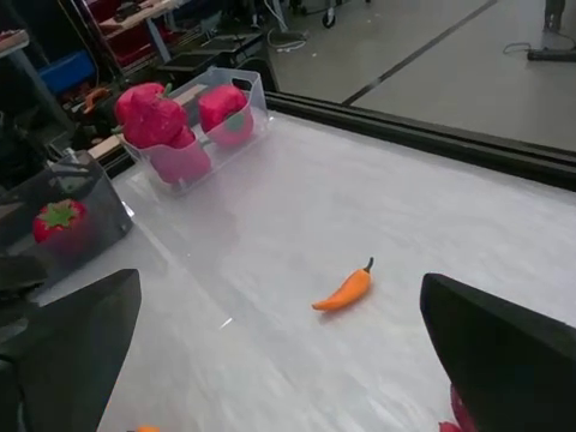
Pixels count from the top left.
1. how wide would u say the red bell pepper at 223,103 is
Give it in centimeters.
6.8
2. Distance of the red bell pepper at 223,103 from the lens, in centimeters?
52.3
